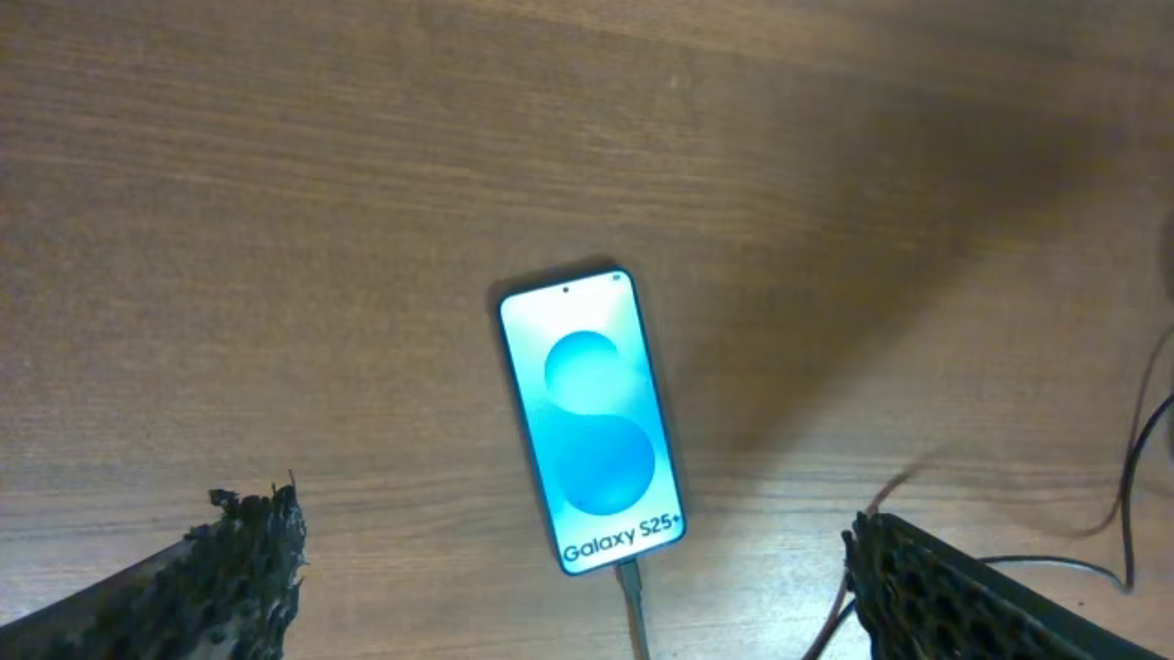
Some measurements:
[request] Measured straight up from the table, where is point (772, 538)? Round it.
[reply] 0 in
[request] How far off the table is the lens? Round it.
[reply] 13 in
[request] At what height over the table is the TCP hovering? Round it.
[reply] 9 in
